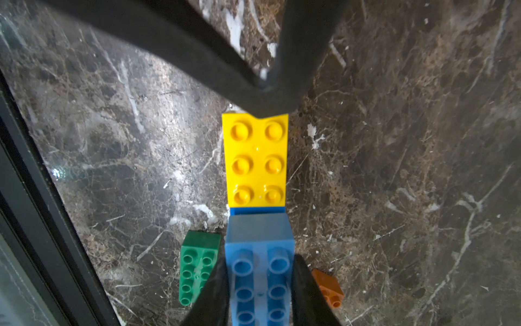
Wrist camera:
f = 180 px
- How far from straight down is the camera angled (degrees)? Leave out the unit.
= 20
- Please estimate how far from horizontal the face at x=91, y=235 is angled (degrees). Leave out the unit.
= 0
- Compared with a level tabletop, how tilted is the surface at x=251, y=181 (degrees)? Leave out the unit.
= 3
